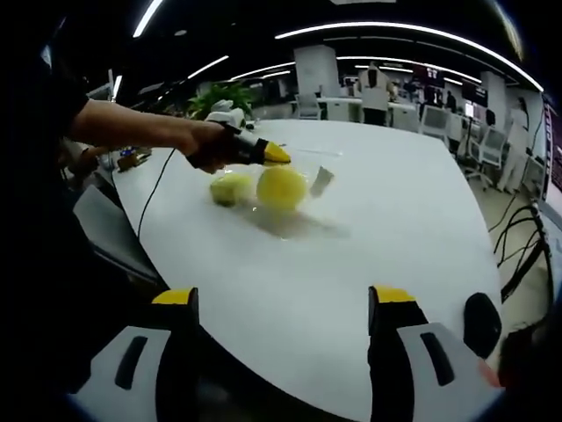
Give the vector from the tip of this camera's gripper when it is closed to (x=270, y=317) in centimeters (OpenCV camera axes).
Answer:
(-2.6, 7.5, 6.5)

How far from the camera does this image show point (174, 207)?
0.439 m

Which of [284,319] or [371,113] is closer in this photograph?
[284,319]

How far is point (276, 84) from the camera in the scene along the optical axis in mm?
4638

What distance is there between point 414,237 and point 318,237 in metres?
0.168

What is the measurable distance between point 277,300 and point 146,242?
1.071 feet

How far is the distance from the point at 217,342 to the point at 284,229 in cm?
21.0

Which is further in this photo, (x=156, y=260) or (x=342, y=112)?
(x=342, y=112)

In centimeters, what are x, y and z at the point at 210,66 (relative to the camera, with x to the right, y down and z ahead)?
(-206.8, -405.4, 387.1)

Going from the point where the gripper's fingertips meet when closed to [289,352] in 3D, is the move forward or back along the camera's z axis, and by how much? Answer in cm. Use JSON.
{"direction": "forward", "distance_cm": 2.6}

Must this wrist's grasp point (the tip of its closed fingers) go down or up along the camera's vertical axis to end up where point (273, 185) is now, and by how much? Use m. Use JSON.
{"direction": "up", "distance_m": 0.094}

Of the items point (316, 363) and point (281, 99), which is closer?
point (316, 363)

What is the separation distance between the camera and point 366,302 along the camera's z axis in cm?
18.8

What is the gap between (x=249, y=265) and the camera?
0.866ft

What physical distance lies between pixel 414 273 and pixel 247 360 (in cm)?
24.0

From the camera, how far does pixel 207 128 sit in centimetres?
29.1

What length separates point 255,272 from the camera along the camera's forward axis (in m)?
0.253

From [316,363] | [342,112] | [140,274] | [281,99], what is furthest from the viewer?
[281,99]

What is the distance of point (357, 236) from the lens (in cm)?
28.1

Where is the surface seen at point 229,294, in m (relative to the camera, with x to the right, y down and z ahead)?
(-0.071, 0.117, 0.224)

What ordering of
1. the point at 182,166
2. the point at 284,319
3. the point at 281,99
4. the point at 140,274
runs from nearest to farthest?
the point at 284,319, the point at 140,274, the point at 182,166, the point at 281,99

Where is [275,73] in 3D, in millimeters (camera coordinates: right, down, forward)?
(-216, -3969, 4436)

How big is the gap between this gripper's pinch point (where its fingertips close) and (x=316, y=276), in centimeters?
11.7

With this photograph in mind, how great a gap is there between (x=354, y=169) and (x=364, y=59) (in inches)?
237.17

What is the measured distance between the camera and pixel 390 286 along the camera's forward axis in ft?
0.650

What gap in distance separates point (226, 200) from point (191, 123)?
187 millimetres

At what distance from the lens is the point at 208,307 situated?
0.209 metres
